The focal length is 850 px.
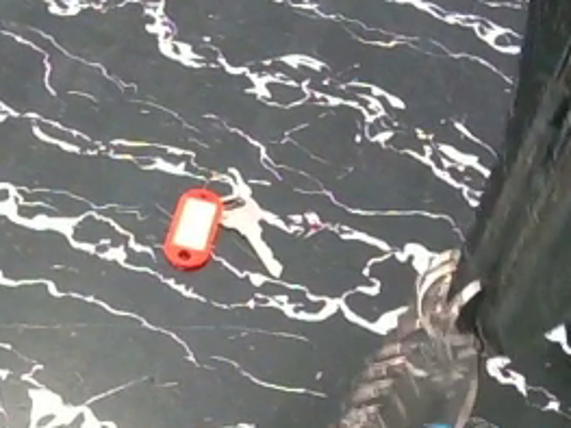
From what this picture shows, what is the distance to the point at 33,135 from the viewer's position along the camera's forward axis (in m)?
0.44

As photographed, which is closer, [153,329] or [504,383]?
[153,329]

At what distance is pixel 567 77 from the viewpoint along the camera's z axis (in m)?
0.19

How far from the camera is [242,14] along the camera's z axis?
54.7 cm

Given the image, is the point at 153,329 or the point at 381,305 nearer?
the point at 153,329

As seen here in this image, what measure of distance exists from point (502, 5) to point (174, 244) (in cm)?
33.7

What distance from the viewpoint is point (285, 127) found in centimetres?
49.2

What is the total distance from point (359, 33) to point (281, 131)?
0.11 m

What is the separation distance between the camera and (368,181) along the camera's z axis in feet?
1.57

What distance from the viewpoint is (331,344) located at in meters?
0.40

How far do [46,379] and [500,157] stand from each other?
9.04 inches

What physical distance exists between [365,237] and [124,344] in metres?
0.15

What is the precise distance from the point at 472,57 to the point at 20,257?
0.33 m

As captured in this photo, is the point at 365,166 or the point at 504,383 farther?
the point at 365,166

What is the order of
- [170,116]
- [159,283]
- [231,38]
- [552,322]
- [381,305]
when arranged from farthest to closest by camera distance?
[231,38], [170,116], [381,305], [159,283], [552,322]

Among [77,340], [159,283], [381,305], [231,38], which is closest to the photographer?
[77,340]

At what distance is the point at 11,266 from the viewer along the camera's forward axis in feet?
1.25

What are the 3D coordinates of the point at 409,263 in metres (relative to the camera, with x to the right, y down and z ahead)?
(0.063, 0.027, 0.449)

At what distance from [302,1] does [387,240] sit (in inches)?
7.62

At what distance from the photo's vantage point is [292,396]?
0.38 metres

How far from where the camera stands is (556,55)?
7.45 inches

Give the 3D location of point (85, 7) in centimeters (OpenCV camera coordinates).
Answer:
(-11.8, -12.0, 51.1)

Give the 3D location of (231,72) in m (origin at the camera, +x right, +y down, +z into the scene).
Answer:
(-0.032, -0.081, 0.509)
